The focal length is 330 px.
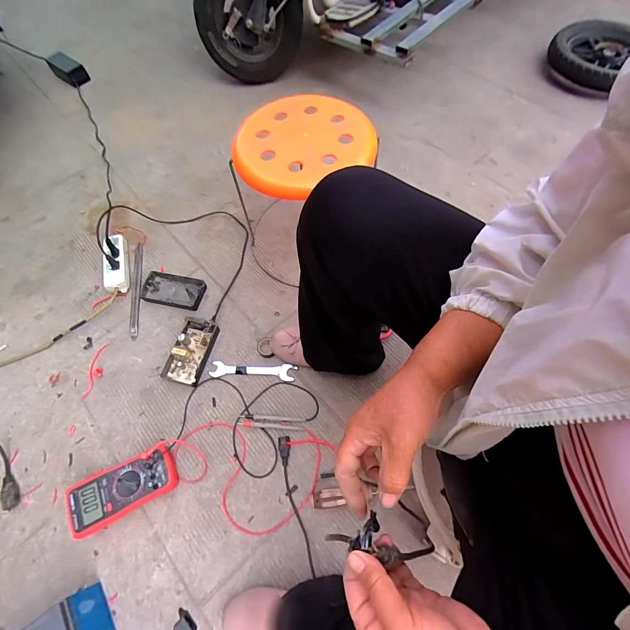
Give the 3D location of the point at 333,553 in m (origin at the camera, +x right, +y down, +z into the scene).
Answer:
(0.034, 0.427, 0.583)

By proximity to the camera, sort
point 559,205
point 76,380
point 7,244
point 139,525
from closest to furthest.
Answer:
1. point 559,205
2. point 139,525
3. point 76,380
4. point 7,244

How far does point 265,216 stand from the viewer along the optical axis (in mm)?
917

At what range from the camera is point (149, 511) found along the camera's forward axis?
2.052 feet

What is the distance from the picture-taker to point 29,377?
2.477 feet

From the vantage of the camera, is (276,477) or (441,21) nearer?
(276,477)

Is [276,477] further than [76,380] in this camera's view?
No

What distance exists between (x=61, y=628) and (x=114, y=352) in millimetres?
483

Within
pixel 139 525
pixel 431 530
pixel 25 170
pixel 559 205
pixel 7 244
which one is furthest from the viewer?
pixel 25 170

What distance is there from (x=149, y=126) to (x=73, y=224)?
0.42 metres

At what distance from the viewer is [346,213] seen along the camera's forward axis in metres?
0.39

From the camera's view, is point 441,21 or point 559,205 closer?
point 559,205

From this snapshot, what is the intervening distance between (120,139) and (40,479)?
1021mm

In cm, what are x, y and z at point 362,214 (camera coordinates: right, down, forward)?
(5.7, -12.1, 39.2)

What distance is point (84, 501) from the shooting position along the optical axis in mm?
597

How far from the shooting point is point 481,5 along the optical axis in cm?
115.5

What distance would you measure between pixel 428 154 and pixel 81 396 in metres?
1.14

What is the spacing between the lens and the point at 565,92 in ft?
3.47

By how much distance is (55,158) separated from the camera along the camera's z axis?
42.90 inches

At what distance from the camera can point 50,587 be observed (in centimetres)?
58.3

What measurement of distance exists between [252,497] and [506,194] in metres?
1.01

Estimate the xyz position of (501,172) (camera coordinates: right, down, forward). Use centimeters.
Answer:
(54.8, -41.9, 95.5)

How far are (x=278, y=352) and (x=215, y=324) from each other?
17.1 cm
